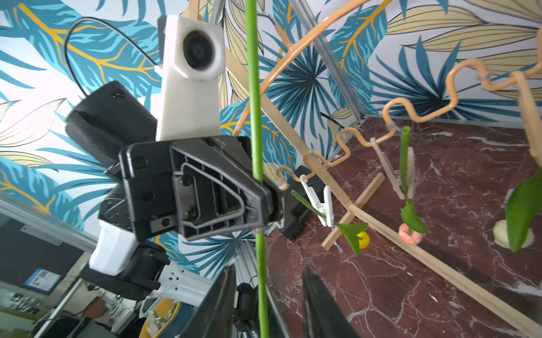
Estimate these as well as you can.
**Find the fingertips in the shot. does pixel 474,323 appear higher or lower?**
Lower.

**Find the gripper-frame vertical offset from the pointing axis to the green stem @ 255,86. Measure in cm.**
Up 8.0 cm.

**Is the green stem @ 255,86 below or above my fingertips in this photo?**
Above.

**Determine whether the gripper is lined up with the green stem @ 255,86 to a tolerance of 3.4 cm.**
Nope.

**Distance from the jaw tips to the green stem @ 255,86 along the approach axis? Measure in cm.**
Approximately 2.9 cm.

